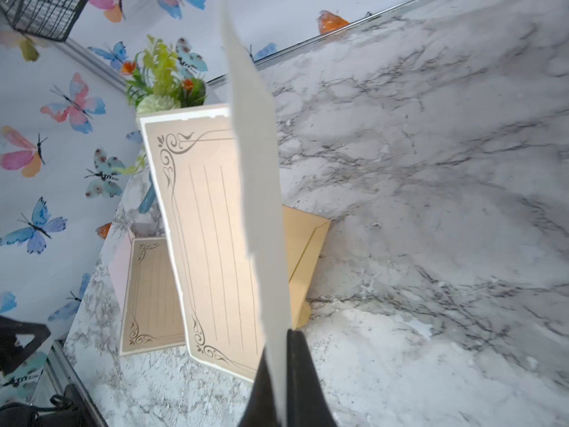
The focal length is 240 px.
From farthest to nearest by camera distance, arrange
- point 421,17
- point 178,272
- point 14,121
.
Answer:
point 14,121
point 421,17
point 178,272

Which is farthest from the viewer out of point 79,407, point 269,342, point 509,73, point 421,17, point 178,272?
point 79,407

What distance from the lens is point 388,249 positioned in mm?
265

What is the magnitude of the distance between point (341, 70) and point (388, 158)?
17.7 cm

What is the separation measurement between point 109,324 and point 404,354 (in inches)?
23.83

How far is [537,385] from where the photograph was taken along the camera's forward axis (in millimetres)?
181

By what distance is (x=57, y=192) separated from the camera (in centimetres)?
65.6

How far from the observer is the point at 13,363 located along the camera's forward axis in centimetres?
25.8

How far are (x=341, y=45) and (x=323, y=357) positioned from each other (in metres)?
0.435

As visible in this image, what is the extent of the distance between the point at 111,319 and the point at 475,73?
2.500 feet

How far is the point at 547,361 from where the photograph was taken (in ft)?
0.596

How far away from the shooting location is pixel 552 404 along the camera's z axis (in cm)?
17.4

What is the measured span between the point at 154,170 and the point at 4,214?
74.5 centimetres

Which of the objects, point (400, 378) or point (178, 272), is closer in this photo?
point (178, 272)

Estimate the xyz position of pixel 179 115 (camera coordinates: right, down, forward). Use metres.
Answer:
(-0.062, -0.054, 0.138)

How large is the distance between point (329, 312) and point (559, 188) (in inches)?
9.09

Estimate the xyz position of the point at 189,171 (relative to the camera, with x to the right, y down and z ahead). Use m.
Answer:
(-0.060, -0.025, 0.147)

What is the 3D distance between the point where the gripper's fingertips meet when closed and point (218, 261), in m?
0.082

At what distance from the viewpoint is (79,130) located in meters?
0.685

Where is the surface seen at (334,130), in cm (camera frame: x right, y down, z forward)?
(7.3, -11.4, 35.5)

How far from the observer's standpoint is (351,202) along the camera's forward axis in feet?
0.999

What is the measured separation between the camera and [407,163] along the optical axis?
0.926ft

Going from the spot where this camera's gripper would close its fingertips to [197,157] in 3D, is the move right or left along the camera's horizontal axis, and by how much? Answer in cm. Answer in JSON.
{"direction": "left", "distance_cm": 5.0}

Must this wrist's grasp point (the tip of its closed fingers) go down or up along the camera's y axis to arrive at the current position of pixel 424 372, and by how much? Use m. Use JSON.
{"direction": "down", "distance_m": 0.082}

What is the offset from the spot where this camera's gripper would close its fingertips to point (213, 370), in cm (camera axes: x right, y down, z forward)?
(-10.0, 15.9, 24.5)

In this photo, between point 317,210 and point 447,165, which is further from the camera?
point 317,210

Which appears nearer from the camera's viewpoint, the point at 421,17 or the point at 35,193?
the point at 421,17
